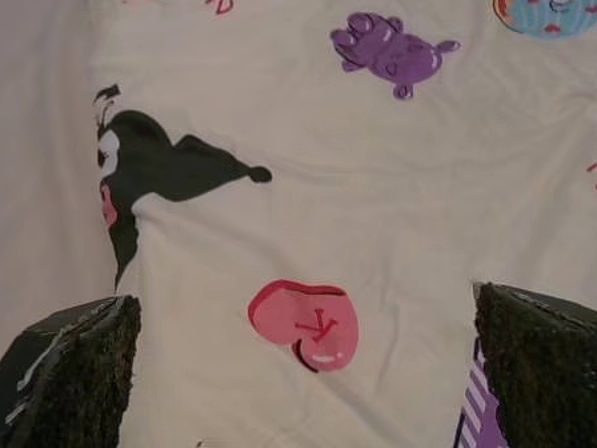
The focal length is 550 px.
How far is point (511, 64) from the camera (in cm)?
47.9
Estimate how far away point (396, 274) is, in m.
0.363
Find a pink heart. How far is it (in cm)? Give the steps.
Location: (307, 326)
Edges: (264, 288), (355, 348)
Apparent span = √((355 - 264)² + (348 - 288)²) = 109 px
Actual span ≈ 7.2 cm
Depth = focal length · actual span / apparent span = 550 · 7.2 / 109 = 36.3 cm
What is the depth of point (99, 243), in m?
0.484
